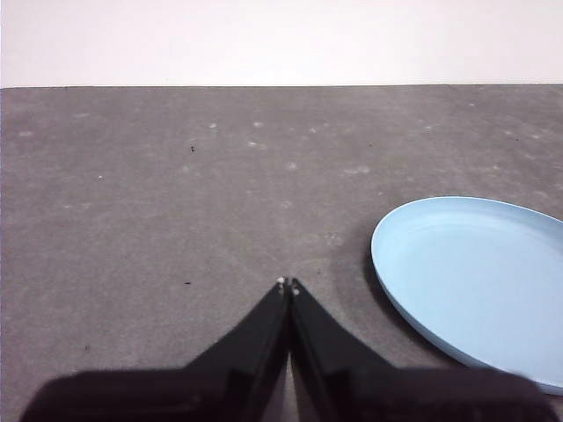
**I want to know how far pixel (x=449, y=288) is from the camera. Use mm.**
Pixel (x=449, y=288) sits about 307 mm away.

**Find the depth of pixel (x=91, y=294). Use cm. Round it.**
It's about 29 cm away.

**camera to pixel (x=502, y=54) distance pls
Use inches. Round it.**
About 32 in from the camera.

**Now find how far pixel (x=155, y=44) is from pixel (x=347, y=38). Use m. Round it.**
Approximately 0.34 m.

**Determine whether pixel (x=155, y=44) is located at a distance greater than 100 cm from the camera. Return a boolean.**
false

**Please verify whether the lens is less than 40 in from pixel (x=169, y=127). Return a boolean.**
true

